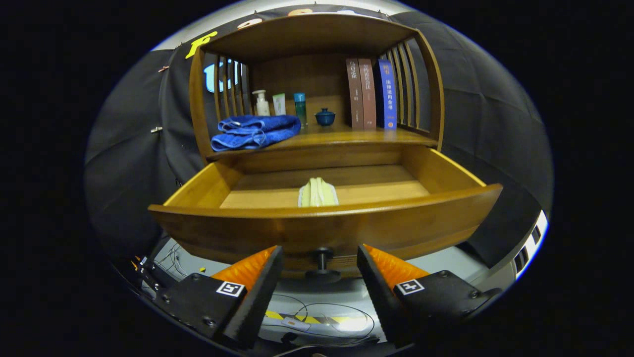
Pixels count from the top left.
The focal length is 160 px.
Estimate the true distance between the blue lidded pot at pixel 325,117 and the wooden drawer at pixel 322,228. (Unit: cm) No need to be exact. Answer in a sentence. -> The direct distance between the blue lidded pot at pixel 325,117 and the wooden drawer at pixel 322,228 works out to 44 centimeters.
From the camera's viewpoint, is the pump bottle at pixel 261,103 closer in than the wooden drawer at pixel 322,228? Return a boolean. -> False
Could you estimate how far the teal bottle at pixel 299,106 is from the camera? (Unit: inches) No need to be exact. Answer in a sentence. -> The distance between the lens and the teal bottle at pixel 299,106 is 19 inches.
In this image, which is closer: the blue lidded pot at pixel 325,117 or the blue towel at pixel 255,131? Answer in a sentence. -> Of the blue towel at pixel 255,131 and the blue lidded pot at pixel 325,117, the one nearer the lens is the blue towel.
